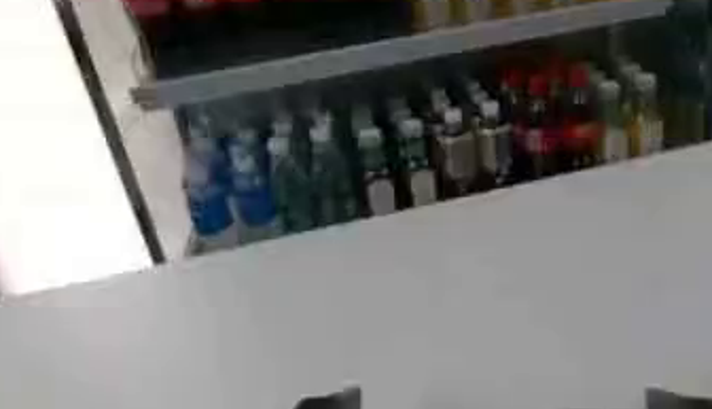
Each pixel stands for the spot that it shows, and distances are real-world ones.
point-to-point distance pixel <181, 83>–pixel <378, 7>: 13.0 inches
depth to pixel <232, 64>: 44.3 inches
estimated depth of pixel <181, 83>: 44.4 inches
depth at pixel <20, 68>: 69.7 inches
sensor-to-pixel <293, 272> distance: 15.2 inches
